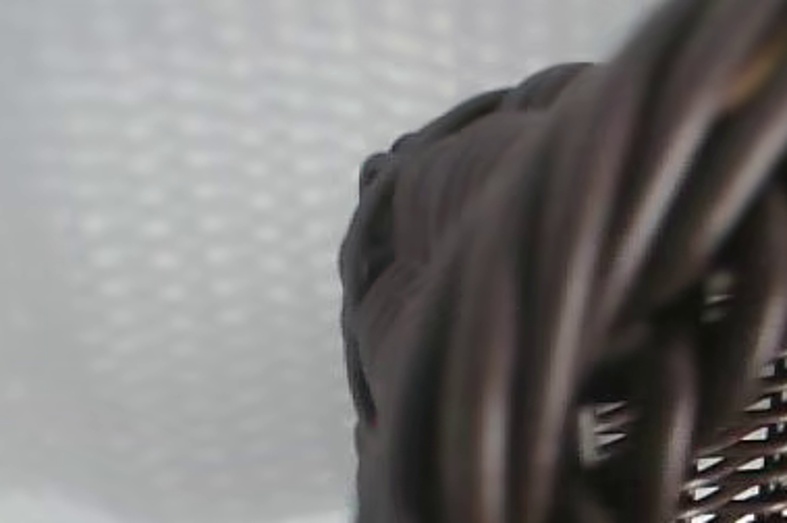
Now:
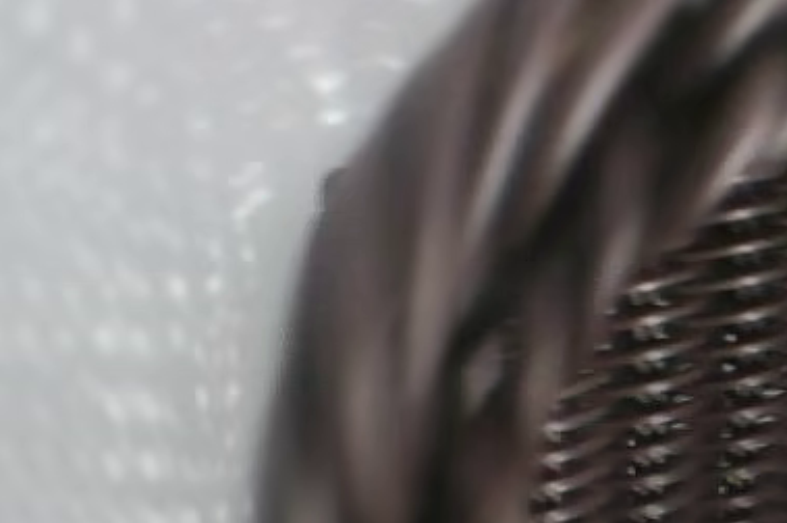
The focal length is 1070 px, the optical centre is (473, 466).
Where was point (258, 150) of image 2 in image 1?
[279, 114]
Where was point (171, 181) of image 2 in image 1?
[210, 131]
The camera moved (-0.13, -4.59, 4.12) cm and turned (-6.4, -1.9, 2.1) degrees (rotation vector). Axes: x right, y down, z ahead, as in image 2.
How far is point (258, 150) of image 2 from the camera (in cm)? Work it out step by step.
Match in image 1: (279, 114)
Lens distortion: small
Corrected for the turn = (279, 114) rotated by (6.4, 1.9, -2.1) degrees = (292, -14)
Parallax in y = -14 − 150 = -164 px
Pixels from centre = -14 − 466 = -480 px
Depth = (focal length × move down − pixels from centre × move ahead) ÷ parallax = (1070 × (-4.59) − (-480) × 4.12) ÷ (-164) = (-4911.3 − (-1977.6)) ÷ (-164) = -2933.7 ÷ (-164) = 17.9 cm
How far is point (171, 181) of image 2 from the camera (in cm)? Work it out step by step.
Match in image 1: (210, 131)
Lens distortion: small
Corrected for the turn = (210, 131) rotated by (6.4, 1.9, -2.1) degrees = (222, 8)
Parallax in y = 8 − 181 = -173 px
Pixels from centre = 8 − 466 = -458 px
Depth = (focal length × move down − pixels from centre × move ahead) ÷ parallax = (1070 × (-4.59) − (-458) × 4.12) ÷ (-173) = (-4911.3 − (-1886.96)) ÷ (-173) = -3024.34 ÷ (-173) = 17.5 cm
